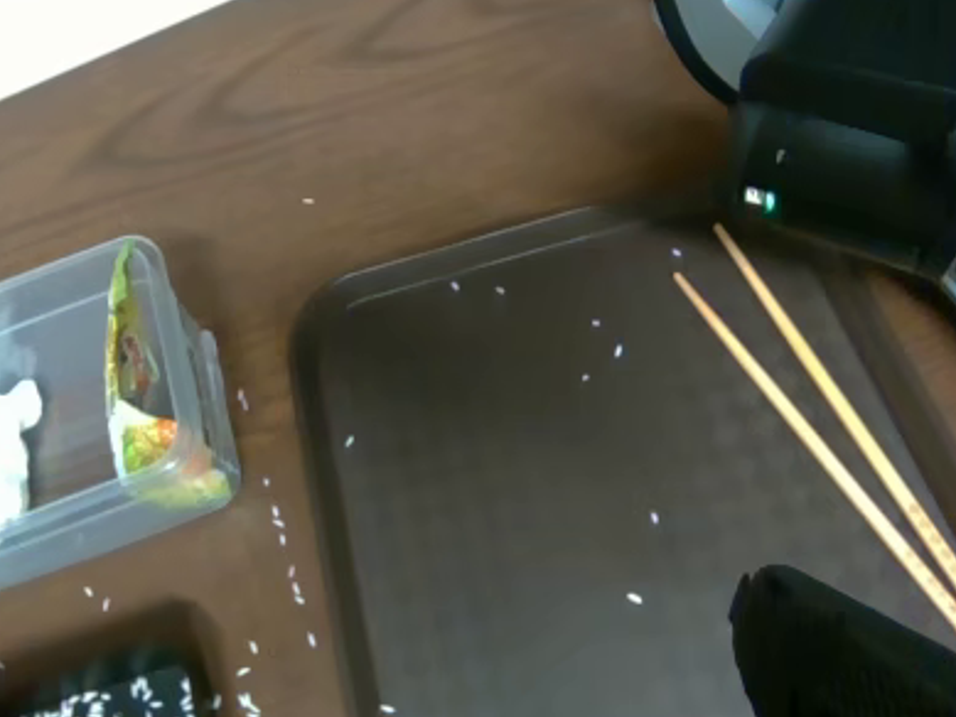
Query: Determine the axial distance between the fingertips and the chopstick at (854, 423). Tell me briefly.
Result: 25.2cm along the approach axis.
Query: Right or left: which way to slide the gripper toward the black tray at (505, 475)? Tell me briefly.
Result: Right, I think.
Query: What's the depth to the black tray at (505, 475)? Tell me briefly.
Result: That's 41.0cm.
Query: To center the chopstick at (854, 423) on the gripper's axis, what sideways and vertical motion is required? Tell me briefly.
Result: It's 23.7cm right and 13.7cm down in the gripper's frame.
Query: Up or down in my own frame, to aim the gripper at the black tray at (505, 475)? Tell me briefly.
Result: Go down.
